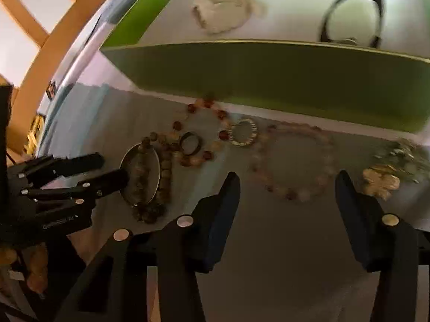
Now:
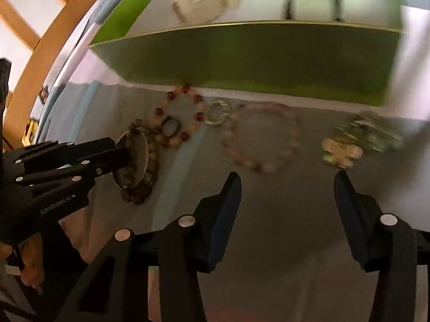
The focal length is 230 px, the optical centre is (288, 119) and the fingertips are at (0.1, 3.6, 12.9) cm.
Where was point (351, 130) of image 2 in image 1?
[388, 159]
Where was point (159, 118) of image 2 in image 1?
[178, 133]
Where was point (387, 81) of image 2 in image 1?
[428, 110]
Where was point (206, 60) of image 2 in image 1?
[230, 74]
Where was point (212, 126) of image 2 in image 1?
[239, 147]
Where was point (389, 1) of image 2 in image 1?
out of view
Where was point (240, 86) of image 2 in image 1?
[269, 104]
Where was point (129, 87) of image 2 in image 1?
[142, 95]
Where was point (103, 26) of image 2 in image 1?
[116, 27]
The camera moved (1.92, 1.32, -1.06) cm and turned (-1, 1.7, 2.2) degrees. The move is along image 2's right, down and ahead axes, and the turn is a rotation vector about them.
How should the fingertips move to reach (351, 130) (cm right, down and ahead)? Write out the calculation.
Match in image 1: (388, 159)
Lens distortion: too large to triangulate
Depth by eye ≈ 14.8 cm
Right of the camera = (x − centre x) × depth / focal length = (351 − 288) × 14.8 / 230 = 4.1 cm
Down from the camera = (y − centre y) × depth / focal length = (130 − 119) × 14.8 / 230 = 0.7 cm
Offset = (right, down, depth) − fingertips = (4.1, 0.7, 14.8) − (0.1, 3.6, 12.9) = (4.0, -2.9, 1.9) cm
Is that point where the fingertips would close? no
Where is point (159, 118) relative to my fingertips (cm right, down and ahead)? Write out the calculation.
Match in image 1: (178, 133)
Lens distortion: too large to triangulate
Depth by eye ≈ 18.7 cm
Right of the camera ≈ -11.8 cm
Down from the camera ≈ -0.1 cm
Offset = (right, down, depth) − fingertips = (-11.8, -0.1, 18.7) − (0.1, 3.6, 12.9) = (-11.9, -3.7, 5.8) cm
Is that point where the fingertips would close? no
